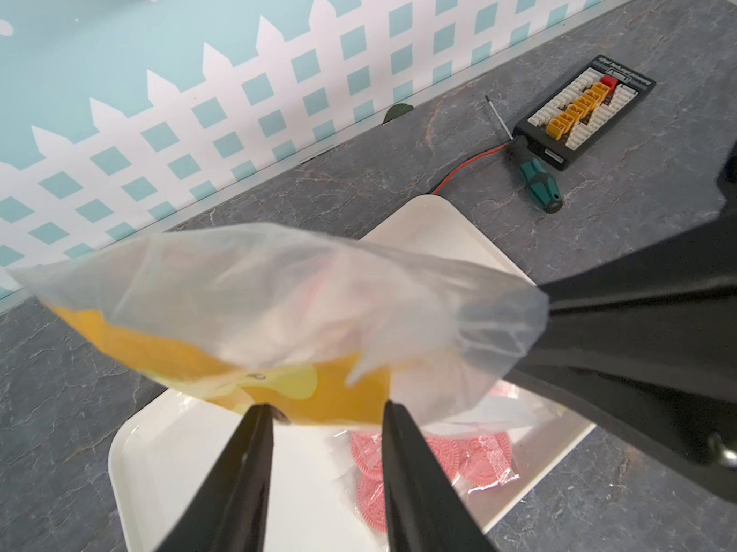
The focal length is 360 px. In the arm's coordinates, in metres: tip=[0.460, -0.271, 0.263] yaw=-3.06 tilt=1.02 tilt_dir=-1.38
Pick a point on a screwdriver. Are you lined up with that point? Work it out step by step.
Screwdriver: pixel (533, 173)
Spot straight below the gripper: (323, 426)
Error right in the image ≈ 0.179 m
Error up in the image ≈ 0.224 m
Image right, in the arm's axes = (cos(yaw), sin(yaw)) = (cos(-3.06), sin(-3.06)) = (-0.997, -0.082)
Image up, in the arm's axes = (-sin(yaw), cos(yaw)) = (0.082, -0.997)
Move = error right × image right + error up × image up = 0.179 × (-0.997, -0.082) + 0.224 × (0.082, -0.997) = (-0.160, -0.238) m
Goal = tip + move = (0.460, -0.271) + (-0.160, -0.238) = (0.300, -0.509) m
Distance to move = √((-0.160)² + (-0.238)²) = 0.287 m
Lined up (within 0.02 m)? 0.287 ≥ 0.02, so no
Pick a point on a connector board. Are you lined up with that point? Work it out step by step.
Connector board: pixel (582, 111)
Spot straight below the gripper: (323, 426)
Error right in the image ≈ 0.246 m
Error up in the image ≈ 0.290 m
Image right, in the arm's axes = (cos(yaw), sin(yaw)) = (cos(-3.06), sin(-3.06)) = (-0.997, -0.082)
Image up, in the arm's axes = (-sin(yaw), cos(yaw)) = (0.082, -0.997)
Move = error right × image right + error up × image up = 0.246 × (-0.997, -0.082) + 0.290 × (0.082, -0.997) = (-0.221, -0.309) m
Goal = tip + move = (0.460, -0.271) + (-0.221, -0.309) = (0.239, -0.580) m
Distance to move = √((-0.221)² + (-0.309)²) = 0.380 m
Lined up (within 0.02 m)? 0.380 ≥ 0.02, so no
